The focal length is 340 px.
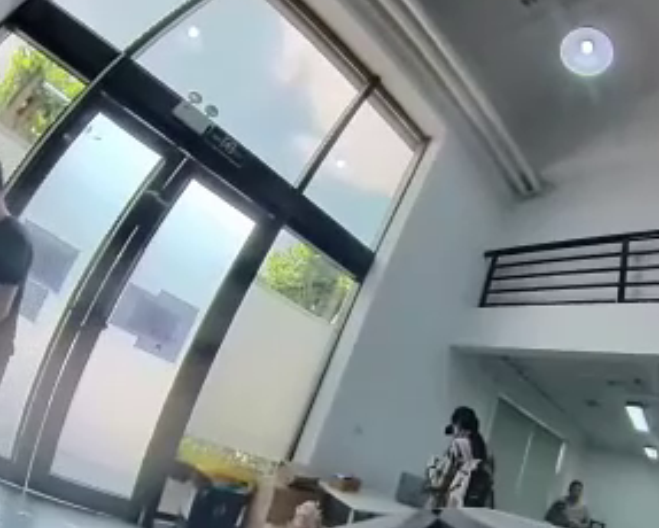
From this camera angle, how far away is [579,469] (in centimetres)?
439.6

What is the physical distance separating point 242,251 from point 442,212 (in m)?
2.071

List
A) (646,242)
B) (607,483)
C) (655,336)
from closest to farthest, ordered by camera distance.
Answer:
(655,336) < (646,242) < (607,483)

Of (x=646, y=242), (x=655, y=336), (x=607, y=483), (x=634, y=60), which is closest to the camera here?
(x=655, y=336)

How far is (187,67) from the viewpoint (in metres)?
2.749

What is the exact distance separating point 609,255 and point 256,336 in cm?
323.0

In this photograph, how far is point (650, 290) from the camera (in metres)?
2.122

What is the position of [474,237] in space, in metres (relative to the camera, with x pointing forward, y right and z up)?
(3.819, 1.650, 0.353)

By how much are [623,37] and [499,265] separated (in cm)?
319.5

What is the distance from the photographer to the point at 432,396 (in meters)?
3.138

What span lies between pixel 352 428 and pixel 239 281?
1.469m

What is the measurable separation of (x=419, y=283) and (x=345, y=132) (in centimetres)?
168.1

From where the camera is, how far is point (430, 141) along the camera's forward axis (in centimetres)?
399.6

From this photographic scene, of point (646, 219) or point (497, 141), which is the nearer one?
point (646, 219)

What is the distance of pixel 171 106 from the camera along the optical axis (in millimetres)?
2567

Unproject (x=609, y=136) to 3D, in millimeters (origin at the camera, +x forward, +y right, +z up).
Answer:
(3340, 3261, 1770)

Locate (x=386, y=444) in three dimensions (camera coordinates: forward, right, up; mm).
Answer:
(2775, 452, -1594)

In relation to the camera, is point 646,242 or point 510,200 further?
point 510,200

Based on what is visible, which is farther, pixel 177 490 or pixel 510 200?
pixel 510 200

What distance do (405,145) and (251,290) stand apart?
2.420m

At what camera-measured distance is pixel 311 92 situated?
336.2cm

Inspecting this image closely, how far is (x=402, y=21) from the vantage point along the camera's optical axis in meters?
3.230

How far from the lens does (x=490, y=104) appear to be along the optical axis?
351.9 cm
